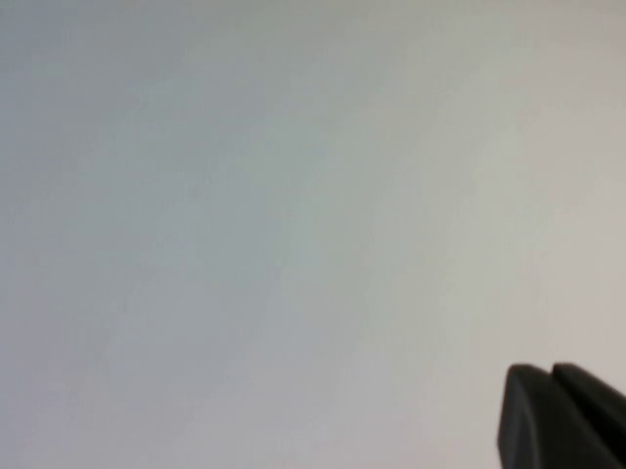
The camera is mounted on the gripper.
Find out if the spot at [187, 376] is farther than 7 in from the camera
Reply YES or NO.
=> YES.
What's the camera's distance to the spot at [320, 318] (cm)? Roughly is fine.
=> 42 cm.
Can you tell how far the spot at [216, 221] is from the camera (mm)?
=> 411 mm.
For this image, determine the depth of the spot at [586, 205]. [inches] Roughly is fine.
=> 18 in.
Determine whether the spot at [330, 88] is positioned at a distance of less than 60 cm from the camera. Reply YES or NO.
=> YES.
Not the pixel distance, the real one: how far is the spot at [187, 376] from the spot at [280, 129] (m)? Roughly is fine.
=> 0.18 m.
